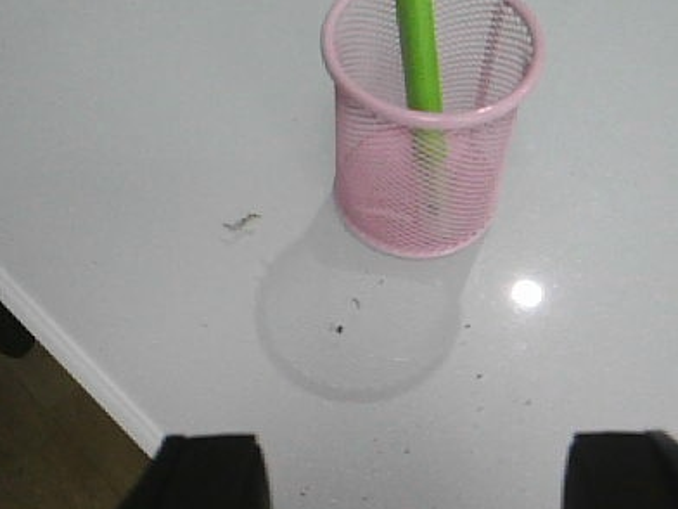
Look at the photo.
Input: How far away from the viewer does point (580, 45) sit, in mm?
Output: 475 mm.
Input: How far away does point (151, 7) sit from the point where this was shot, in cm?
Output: 49 cm.
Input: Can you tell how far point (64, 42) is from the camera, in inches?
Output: 19 in.
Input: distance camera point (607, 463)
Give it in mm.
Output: 103 mm.
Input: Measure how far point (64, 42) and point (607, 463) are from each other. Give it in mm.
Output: 439 mm.
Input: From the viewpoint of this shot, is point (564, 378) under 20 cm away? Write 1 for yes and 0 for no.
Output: 0
